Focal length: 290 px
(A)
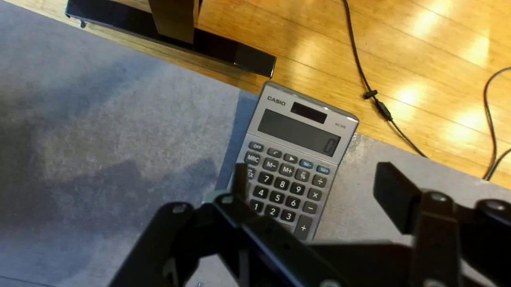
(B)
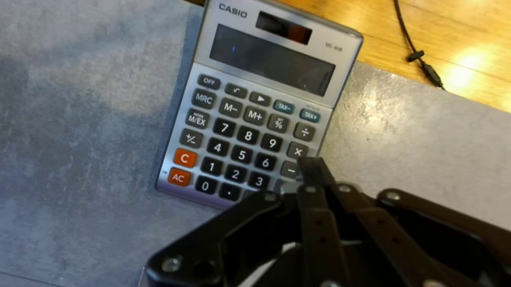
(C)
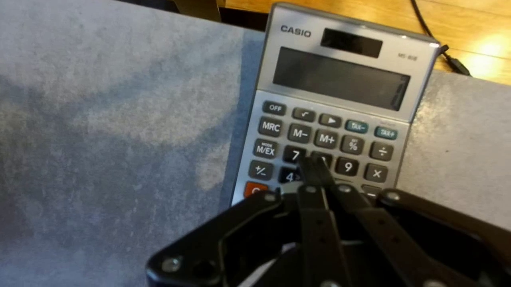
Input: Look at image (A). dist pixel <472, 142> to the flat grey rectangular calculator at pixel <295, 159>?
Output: 1.40 m.
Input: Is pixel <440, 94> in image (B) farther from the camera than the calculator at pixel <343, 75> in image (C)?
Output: Yes.
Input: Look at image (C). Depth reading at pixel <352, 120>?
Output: 0.18 m.
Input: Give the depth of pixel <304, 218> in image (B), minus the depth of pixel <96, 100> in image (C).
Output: -0.10 m.
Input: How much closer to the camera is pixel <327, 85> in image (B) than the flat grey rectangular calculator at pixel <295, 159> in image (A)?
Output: 0.09 m.
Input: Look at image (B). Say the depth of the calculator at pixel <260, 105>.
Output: 0.20 m.
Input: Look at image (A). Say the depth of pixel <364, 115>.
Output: 1.22 m.
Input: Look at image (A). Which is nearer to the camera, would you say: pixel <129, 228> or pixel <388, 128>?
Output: Pixel <129, 228>.
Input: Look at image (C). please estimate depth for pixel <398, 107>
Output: 0.19 m.
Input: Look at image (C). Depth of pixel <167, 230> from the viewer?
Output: 0.20 m.
